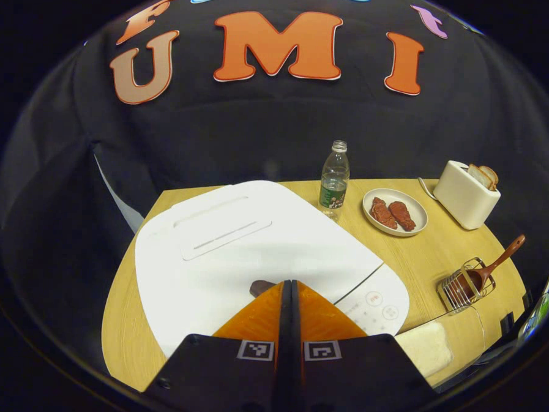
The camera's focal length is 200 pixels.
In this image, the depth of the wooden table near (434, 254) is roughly 342 millimeters.
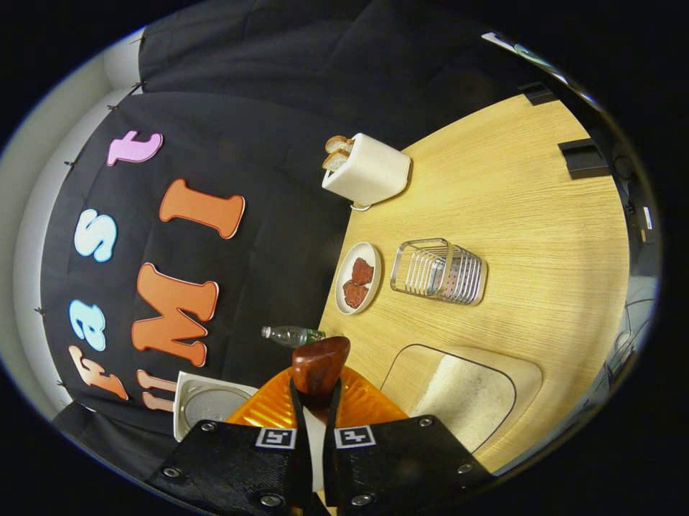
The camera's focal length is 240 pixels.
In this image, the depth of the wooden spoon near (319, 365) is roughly 93 millimeters.
